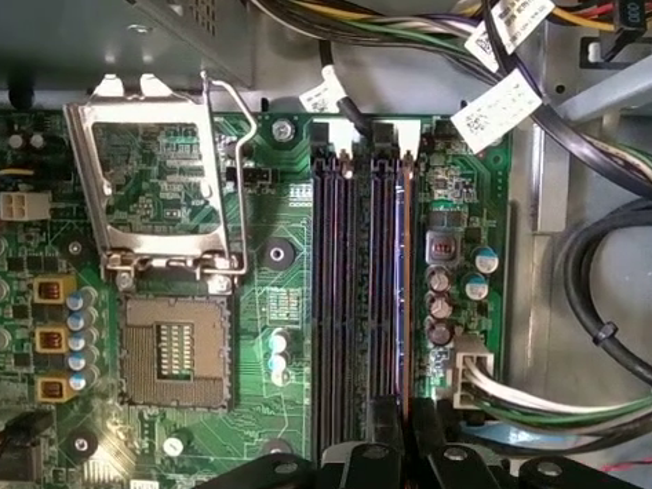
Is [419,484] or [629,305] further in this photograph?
[629,305]

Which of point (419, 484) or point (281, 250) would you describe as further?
point (281, 250)

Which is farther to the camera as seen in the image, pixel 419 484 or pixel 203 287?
pixel 203 287

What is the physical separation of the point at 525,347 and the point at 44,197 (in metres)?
0.184

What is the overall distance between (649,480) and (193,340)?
0.178 m

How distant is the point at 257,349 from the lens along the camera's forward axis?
20.1 centimetres

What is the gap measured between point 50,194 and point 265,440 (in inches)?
4.70

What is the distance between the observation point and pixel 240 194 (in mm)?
181

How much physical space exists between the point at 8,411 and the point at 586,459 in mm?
221

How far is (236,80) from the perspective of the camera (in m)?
0.185

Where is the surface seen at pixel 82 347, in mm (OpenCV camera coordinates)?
(-87, 37, 201)

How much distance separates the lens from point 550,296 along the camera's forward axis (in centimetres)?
19.8

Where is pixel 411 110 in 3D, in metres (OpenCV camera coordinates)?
(0.031, -0.048, 0.196)

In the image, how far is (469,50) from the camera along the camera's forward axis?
0.512 feet

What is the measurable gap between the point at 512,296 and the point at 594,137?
66 millimetres

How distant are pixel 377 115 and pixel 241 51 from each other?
1.97 inches

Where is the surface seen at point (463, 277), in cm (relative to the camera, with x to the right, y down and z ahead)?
(4.7, 1.1, 18.5)

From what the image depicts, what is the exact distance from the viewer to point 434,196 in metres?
0.187

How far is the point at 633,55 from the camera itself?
0.586 ft

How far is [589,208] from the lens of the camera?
0.194m

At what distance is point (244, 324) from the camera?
0.658 feet
